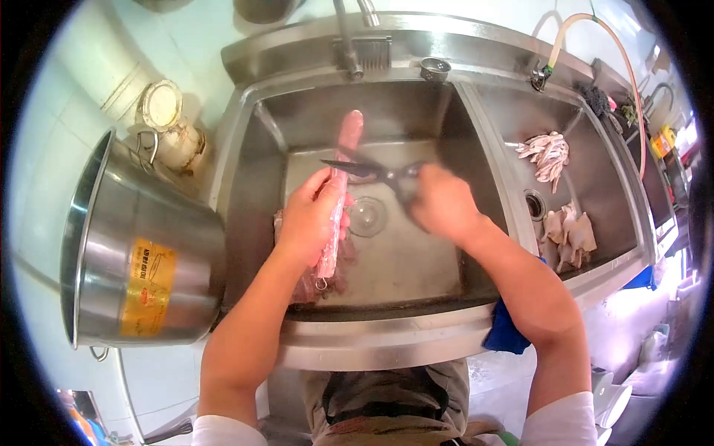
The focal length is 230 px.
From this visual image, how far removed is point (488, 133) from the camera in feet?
1.293

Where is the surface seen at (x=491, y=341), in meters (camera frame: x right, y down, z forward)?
(0.199, 0.186, 0.263)

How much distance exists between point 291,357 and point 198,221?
0.383m

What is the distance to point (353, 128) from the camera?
28.0 centimetres

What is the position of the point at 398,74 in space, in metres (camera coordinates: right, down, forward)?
(0.098, -0.352, 0.479)

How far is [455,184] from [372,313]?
350 millimetres

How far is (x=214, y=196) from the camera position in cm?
39.1

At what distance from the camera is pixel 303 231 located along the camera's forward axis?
262 mm

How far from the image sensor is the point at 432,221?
31.3cm

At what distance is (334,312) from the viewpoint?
19.29 inches

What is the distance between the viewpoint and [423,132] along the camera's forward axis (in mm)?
614

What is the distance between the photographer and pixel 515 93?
0.509 m

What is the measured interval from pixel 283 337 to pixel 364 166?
45.2cm

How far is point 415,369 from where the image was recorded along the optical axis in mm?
408

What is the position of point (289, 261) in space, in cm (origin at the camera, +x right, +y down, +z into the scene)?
(-8.1, 5.2, 25.6)

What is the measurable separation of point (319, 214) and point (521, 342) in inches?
14.09

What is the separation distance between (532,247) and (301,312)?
1.648 ft
